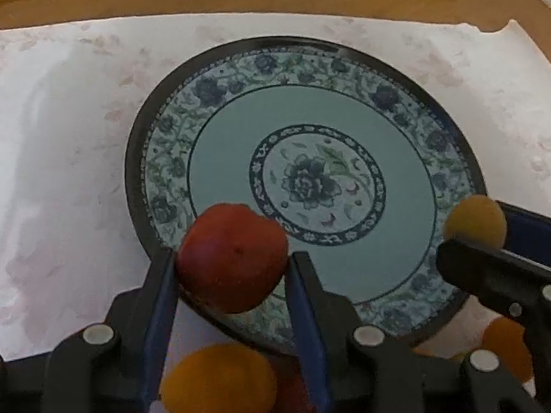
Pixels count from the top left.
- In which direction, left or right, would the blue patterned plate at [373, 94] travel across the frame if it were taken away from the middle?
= right
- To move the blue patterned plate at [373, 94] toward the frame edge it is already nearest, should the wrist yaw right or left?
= left
